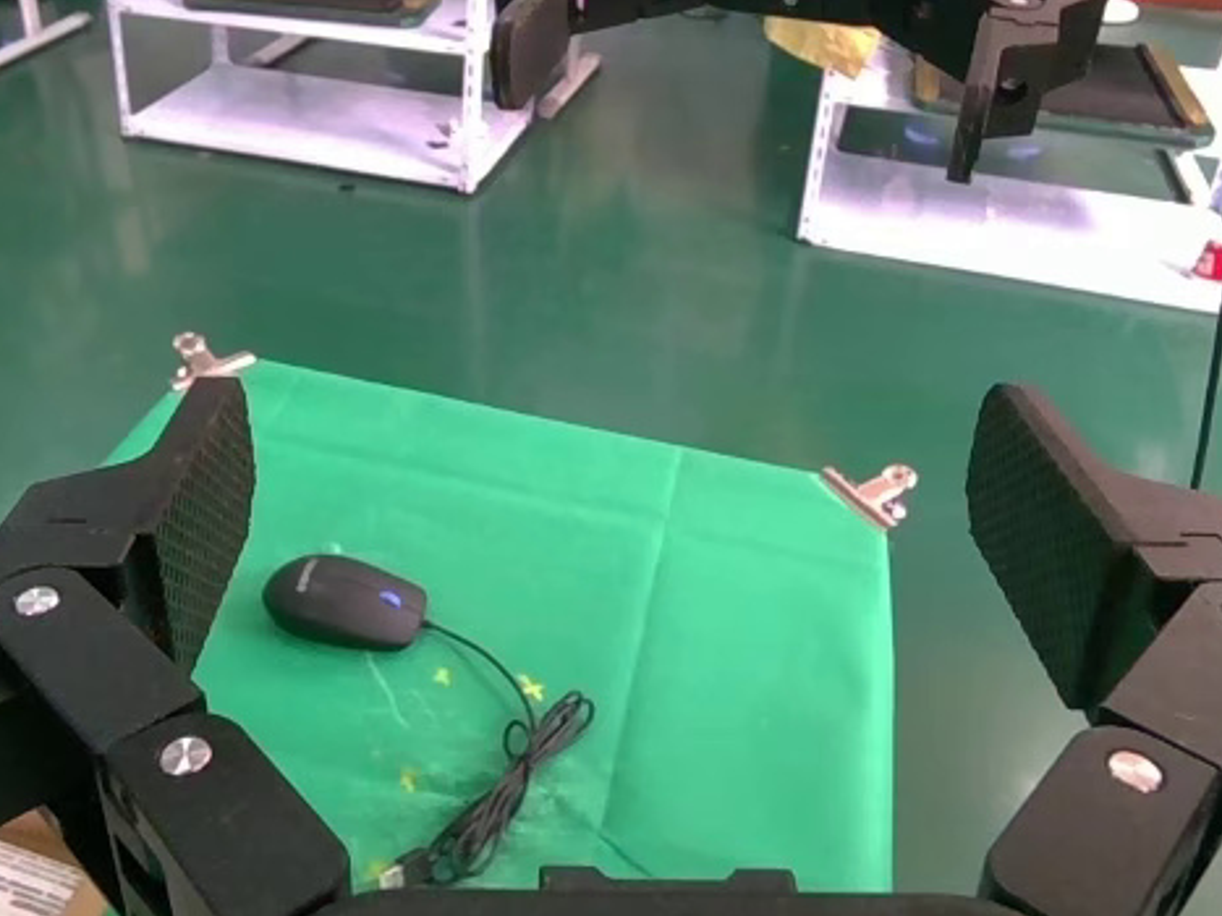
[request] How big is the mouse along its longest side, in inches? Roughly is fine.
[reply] 4
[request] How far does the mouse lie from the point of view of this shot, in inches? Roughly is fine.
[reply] 27
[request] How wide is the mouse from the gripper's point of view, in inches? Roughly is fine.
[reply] 2
